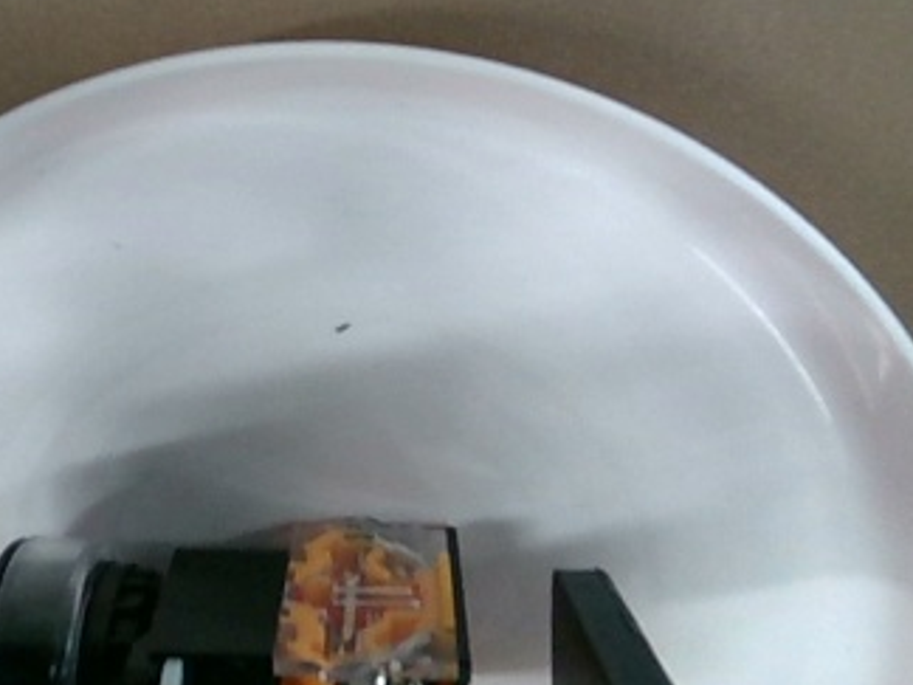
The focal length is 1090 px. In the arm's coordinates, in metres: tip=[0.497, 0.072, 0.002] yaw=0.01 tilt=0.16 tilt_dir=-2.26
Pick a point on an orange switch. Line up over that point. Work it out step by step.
Orange switch: at (300, 683)
Going straight down, the gripper lands at: (230, 593)
Offset right in the picture ≈ 0.012 m
Offset up in the picture ≈ 0.002 m
Picture right, in the arm's axes = (cos(yaw), sin(yaw)) = (cos(0.01), sin(0.01)) = (1.000, 0.010)
Picture up, in the arm's axes = (-sin(yaw), cos(yaw)) = (-0.010, 1.000)
Move = offset right × picture right + offset up × picture up = 0.012 × (1.000, 0.010) + 0.002 × (-0.010, 1.000) = (0.012, 0.002) m
New position = tip + move = (0.497, 0.072) + (0.012, 0.002) = (0.509, 0.074) m
Distance to move = √(0.012² + 0.002²) = 0.012 m
Lined up before the move (within 0.02 m)? 0.012 < 0.02, so yes
